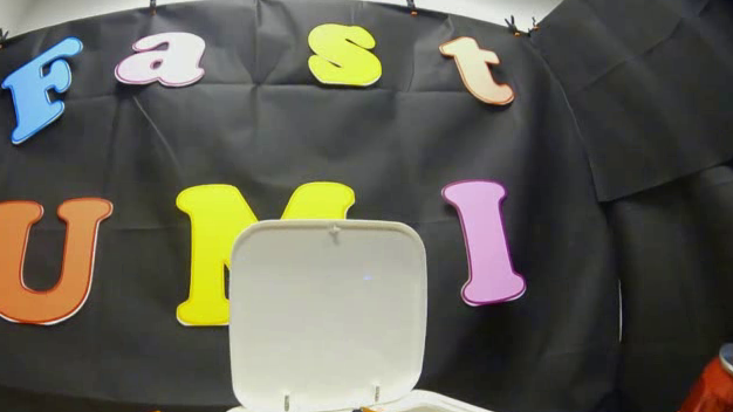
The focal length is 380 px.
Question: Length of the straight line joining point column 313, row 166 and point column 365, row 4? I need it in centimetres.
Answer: 65.1 centimetres

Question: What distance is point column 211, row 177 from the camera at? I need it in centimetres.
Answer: 67.4 centimetres

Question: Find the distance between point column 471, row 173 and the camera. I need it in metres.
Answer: 0.841 metres

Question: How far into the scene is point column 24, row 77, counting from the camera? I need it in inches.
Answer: 22.8 inches

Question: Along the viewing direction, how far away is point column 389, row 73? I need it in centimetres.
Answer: 90.6 centimetres

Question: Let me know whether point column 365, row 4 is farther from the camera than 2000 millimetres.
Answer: no

